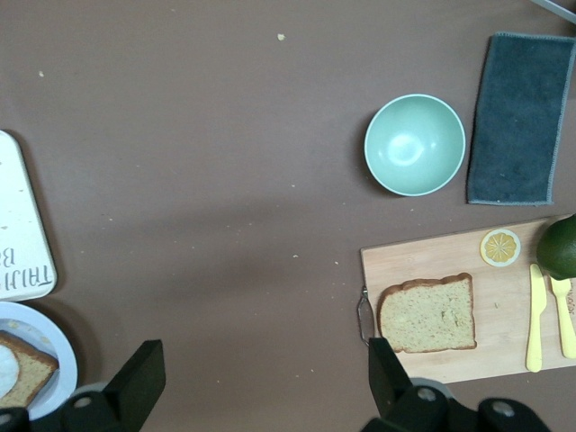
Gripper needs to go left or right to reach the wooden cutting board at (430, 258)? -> Right.
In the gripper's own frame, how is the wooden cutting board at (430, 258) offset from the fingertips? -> 22.6 cm to the right / 4.4 cm down / 35.5 cm forward.
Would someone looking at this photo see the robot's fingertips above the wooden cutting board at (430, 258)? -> No.
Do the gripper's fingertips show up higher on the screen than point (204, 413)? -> Yes.
